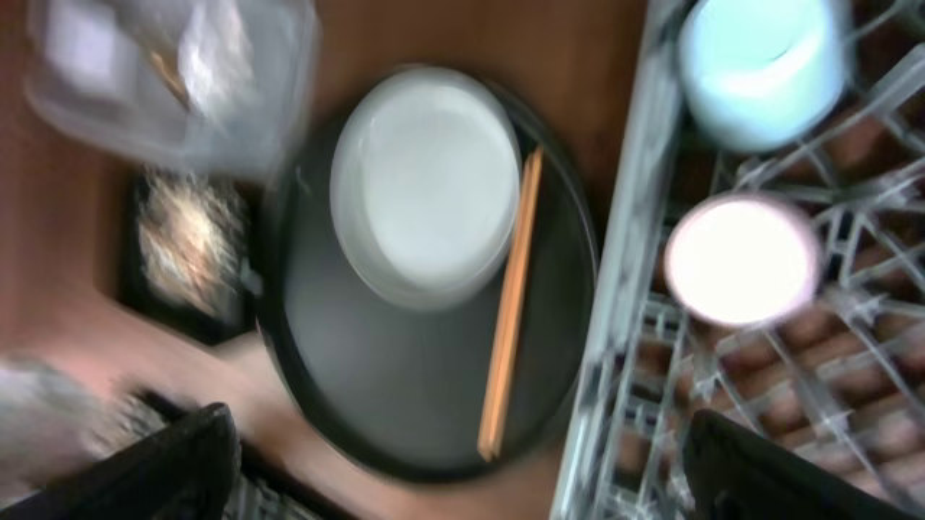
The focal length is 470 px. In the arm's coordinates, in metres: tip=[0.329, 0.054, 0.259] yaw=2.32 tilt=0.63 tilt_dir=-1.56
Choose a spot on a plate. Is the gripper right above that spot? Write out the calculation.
Plate: at (427, 182)
Spot straight below the gripper: (619, 317)
Gap right in the image ≈ -0.178 m
Gap up in the image ≈ 0.096 m
Image right, in the arm's axes = (cos(yaw), sin(yaw)) = (cos(2.32), sin(2.32)) = (-0.681, 0.732)
Image up, in the arm's axes = (-sin(yaw), cos(yaw)) = (-0.732, -0.681)
Move = gap right × image right + gap up × image up = -0.178 × (-0.681, 0.732) + 0.096 × (-0.732, -0.681) = (0.051, -0.196) m
New position = tip + move = (0.329, 0.054) + (0.051, -0.196) = (0.380, -0.142) m
Length of the move = √(0.051² + (-0.196)²) = 0.203 m
Lined up (within 0.02 m)? 0.203 ≥ 0.02, so no
